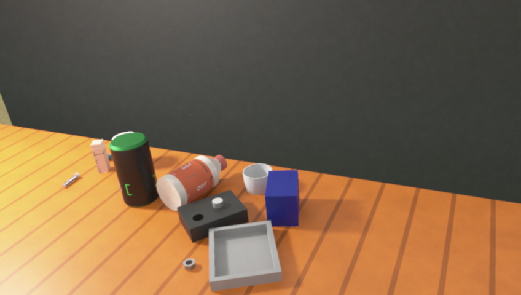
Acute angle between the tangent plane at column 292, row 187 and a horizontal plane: 0 deg
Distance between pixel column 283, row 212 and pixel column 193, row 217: 14.6 centimeters
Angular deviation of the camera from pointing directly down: 63 deg
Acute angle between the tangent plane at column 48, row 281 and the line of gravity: 90 deg
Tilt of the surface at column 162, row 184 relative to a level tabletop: 90 deg
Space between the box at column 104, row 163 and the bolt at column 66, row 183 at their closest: 3.6 centimeters
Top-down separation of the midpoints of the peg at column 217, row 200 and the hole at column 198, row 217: 4.2 centimeters
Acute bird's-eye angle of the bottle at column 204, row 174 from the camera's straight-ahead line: 42 deg
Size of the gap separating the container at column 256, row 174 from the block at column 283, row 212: 1.9 centimeters
